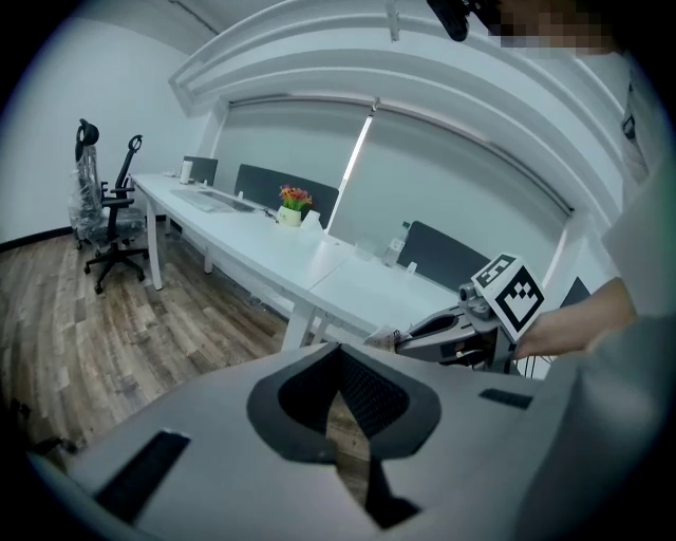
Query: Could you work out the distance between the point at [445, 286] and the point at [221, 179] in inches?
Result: 89.0 inches
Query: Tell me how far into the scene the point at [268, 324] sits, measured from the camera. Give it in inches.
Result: 42.2 inches
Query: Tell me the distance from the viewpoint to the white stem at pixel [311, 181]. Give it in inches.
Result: There isn't a white stem in this view.
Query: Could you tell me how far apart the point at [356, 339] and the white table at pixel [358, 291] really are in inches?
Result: 36.2 inches
